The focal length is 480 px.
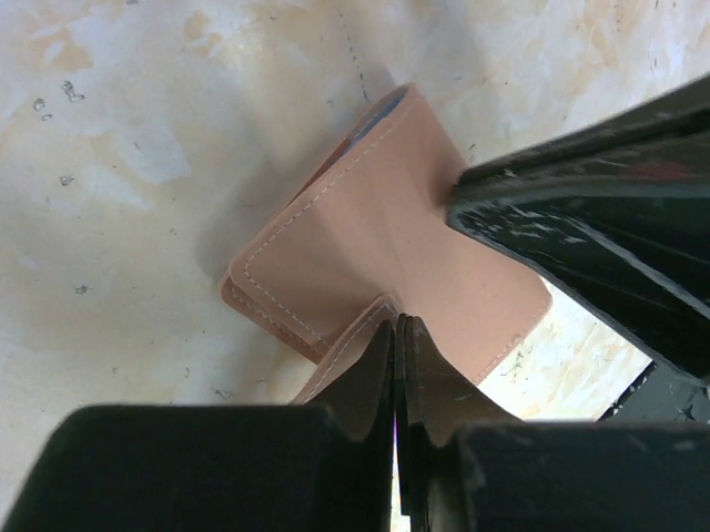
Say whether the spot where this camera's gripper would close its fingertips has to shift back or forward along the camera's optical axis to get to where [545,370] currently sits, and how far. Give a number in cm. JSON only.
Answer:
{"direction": "forward", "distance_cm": 7.9}

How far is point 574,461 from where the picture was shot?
31 millimetres

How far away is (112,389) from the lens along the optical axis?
132 millimetres

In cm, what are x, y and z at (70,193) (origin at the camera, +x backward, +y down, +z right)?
(-11.4, -1.6, -6.4)

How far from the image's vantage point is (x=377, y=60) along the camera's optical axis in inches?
5.47

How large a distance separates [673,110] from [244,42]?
10.0 cm

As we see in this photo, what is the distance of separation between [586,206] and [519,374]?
133 millimetres

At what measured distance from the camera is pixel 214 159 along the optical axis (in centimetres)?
12.6

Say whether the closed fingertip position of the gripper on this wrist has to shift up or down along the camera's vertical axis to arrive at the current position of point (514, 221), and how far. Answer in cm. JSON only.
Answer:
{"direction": "up", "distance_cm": 3.1}

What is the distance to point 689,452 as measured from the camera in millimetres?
31

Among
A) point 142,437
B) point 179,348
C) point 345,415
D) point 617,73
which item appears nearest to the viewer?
point 142,437

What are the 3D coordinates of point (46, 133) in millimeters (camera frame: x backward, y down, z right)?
(-109, -28, -66)

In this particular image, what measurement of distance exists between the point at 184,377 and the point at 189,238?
0.040m

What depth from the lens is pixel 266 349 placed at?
15.0 cm

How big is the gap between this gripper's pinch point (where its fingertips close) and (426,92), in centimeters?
7.5

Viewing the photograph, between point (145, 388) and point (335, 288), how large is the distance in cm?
5.8

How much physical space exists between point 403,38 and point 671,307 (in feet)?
0.346

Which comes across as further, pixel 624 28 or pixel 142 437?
pixel 624 28

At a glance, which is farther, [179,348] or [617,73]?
[617,73]

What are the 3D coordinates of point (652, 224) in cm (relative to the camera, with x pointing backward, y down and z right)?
(-9.9, -0.9, 6.5)

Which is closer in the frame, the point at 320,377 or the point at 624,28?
the point at 320,377

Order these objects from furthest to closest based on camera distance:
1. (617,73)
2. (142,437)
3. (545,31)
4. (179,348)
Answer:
(617,73), (545,31), (179,348), (142,437)

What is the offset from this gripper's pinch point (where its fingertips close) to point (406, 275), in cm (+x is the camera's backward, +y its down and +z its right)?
(-0.2, -1.6, 0.1)

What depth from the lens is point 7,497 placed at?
0.419 feet

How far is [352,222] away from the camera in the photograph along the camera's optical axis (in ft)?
0.443

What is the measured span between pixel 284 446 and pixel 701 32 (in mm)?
273

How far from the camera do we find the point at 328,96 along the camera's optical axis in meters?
0.135
